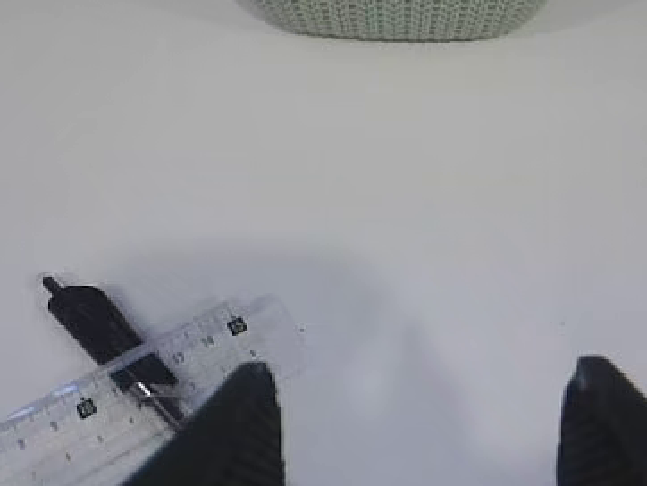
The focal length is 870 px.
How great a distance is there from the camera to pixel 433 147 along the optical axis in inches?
12.70

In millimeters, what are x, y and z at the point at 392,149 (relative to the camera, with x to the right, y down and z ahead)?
(25, -35, 324)

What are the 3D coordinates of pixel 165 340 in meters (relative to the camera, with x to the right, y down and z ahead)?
(-0.049, 0.030, 0.287)

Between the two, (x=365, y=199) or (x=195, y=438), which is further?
(x=365, y=199)

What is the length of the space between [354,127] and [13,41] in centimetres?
13.9

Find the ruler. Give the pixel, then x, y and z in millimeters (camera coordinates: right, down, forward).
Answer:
[49, 440], at (-80, 58, 275)

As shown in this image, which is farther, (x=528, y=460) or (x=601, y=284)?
(x=601, y=284)

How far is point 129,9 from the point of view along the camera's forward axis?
36.2 centimetres

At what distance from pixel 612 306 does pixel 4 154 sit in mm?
223

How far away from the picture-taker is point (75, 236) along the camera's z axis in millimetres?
316

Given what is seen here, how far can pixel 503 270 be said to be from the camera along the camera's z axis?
0.978ft

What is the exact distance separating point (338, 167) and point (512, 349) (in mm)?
92

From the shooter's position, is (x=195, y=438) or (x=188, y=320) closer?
(x=195, y=438)

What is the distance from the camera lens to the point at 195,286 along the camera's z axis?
0.997 feet

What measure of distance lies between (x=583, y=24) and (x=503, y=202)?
9.1 cm

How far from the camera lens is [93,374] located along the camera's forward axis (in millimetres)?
283

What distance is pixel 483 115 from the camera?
32.8cm

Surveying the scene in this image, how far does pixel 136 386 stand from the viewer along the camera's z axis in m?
0.280
